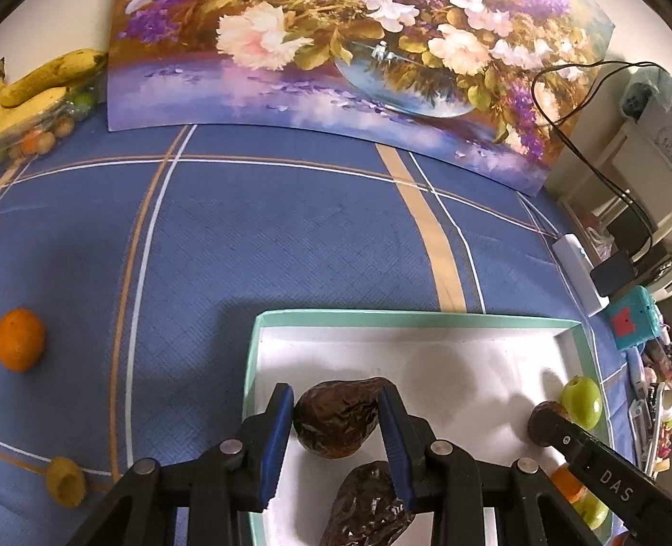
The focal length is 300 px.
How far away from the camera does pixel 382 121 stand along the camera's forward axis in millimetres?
288

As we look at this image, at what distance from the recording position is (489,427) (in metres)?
0.155

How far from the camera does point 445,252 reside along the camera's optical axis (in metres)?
0.225

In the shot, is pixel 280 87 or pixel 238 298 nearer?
pixel 238 298

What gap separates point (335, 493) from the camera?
111 millimetres

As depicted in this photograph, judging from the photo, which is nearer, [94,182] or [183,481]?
[183,481]

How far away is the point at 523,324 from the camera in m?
0.188

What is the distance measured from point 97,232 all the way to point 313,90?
22.7 cm

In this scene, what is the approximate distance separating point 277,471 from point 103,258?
16.2 cm

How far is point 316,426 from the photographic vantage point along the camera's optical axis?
10.0 cm

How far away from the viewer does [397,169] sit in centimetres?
28.1

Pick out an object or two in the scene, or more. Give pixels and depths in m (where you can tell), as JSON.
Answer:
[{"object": "white tray", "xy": [375, 320], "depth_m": 0.147}, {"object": "small yellow fruit", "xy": [66, 481]}, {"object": "flower painting", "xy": [351, 54]}, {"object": "orange fruit", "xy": [19, 340]}, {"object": "brown wrinkled date", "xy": [337, 420], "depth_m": 0.101}]

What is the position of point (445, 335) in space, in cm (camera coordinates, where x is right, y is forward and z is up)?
(7.0, 17.5, -3.8)

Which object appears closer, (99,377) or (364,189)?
(99,377)

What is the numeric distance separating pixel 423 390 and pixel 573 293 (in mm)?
299

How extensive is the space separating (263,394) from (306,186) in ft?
0.516

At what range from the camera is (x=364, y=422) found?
106mm

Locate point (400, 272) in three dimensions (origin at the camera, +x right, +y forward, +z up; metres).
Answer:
(0.044, 0.198, 0.001)
